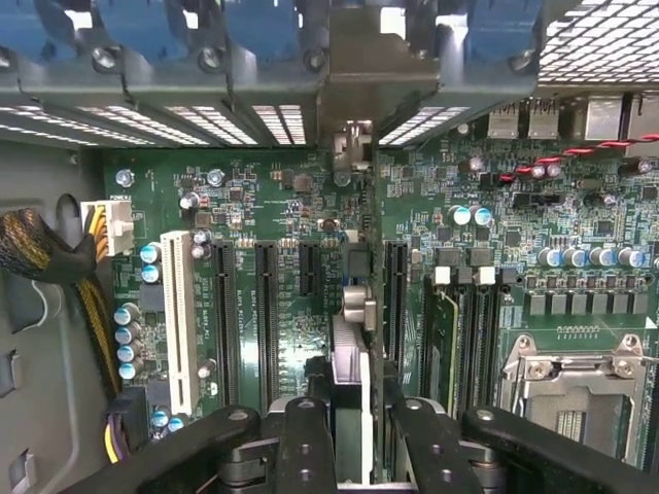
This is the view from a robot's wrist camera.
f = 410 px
> Measure how far the motherboard at 288,197 and the spot at pixel 408,252 are from each other.
roughly 62 mm
> Tell me the distance from the camera to the spot at pixel 436,32.
It's roughly 78 mm from the lens.
> the gpu at 350,349 vs the spot at pixel 283,284, which is further away
The spot at pixel 283,284 is more distant.
> Does the spot at pixel 24,243 or the motherboard at 288,197 sit farther from the camera?
The motherboard at 288,197, by depth.
> Estimate the distance between the camera and the spot at pixel 266,374.
The spot at pixel 266,374 sits about 202 mm away.
